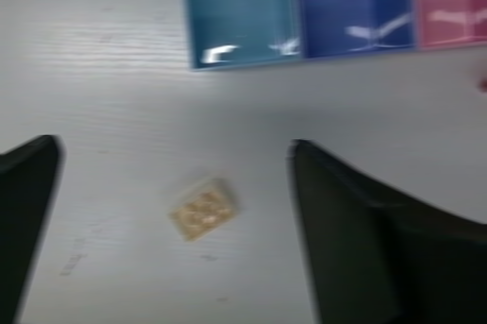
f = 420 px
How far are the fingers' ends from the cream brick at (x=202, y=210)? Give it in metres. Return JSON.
{"estimate_m": 0.207}

